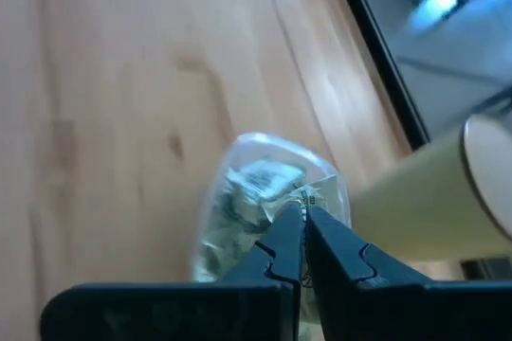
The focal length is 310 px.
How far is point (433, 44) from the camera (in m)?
2.77
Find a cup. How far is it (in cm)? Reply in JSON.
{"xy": [460, 206], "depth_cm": 18.9}
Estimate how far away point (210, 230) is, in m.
0.16
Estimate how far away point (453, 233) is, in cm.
20.1
